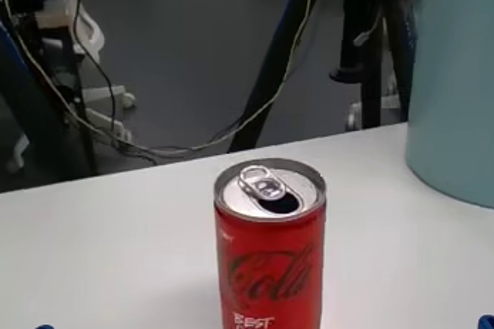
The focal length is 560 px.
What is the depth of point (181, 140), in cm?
224.4
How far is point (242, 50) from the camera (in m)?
3.189
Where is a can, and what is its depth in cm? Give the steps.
Pixel: (271, 286)
Opposite edges: (218, 267), (322, 267)
Apparent span = 322 - 218 = 104 px
True span ≈ 4.9 cm
Depth = focal length * true span / apparent span = 560 * 4.9 / 104 = 26.4 cm
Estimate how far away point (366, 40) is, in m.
0.856
